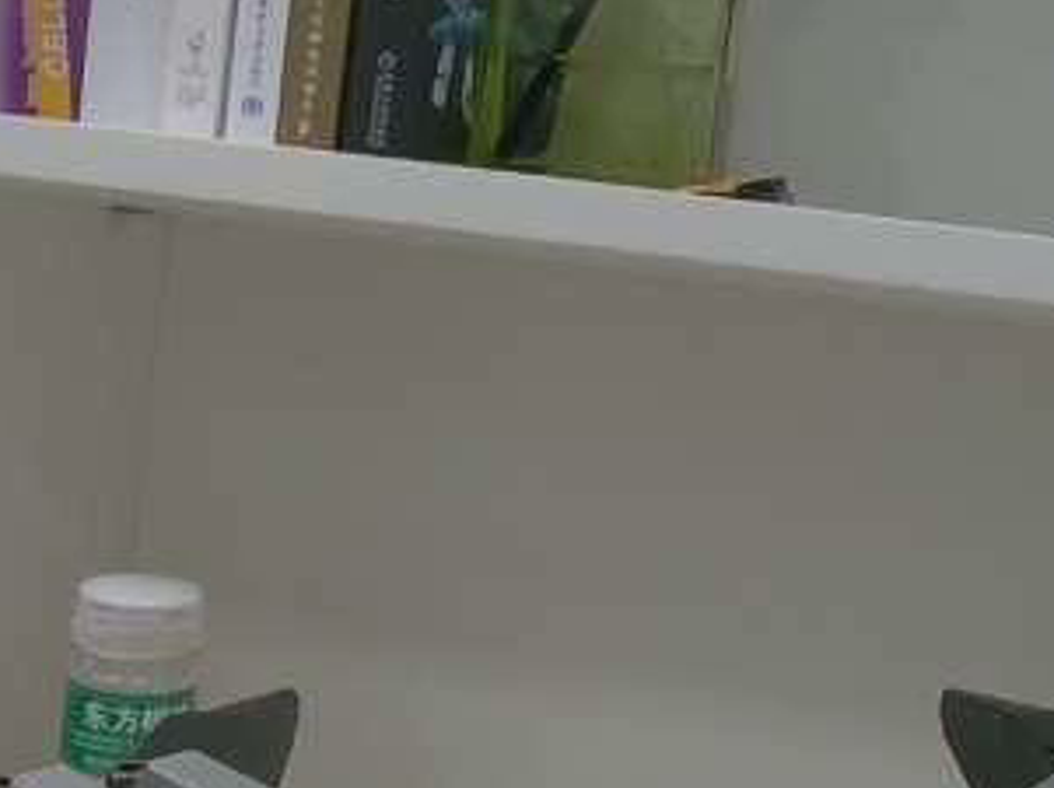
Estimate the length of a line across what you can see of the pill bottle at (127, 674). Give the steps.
Actual size ~ 3.8 cm
Endpoints: (71, 670), (193, 679)
Size in pixels = sqrt((193 - 71)**2 + (679 - 670)**2) = 122 px
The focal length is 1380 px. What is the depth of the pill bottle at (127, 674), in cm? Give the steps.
Depth = focal length * actual size / size in pixels = 1380 * 3.8 / 122 = 43.0 cm
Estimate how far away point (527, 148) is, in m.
0.502
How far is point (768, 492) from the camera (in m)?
0.614
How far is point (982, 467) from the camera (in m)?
0.601
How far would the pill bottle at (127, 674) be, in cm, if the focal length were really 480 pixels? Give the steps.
Depth = focal length * actual size / size in pixels = 480 * 3.8 / 122 = 15.0 cm
